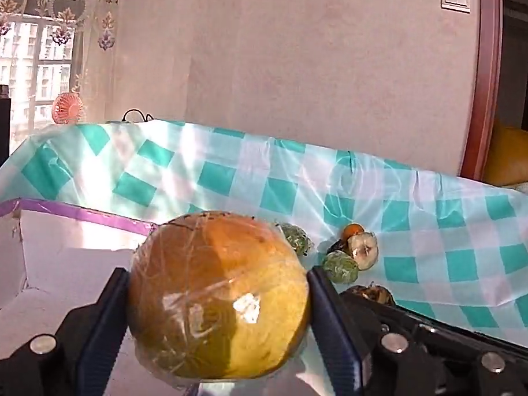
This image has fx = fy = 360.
Question: How far is the yellow fruit at column 216, row 284 from me, looking through this camera (centimeters)?
Answer: 9.3 centimeters

Question: Determine the physical width of the yellow fruit at column 216, row 284. Use centimeters.
Answer: 5.3 centimeters

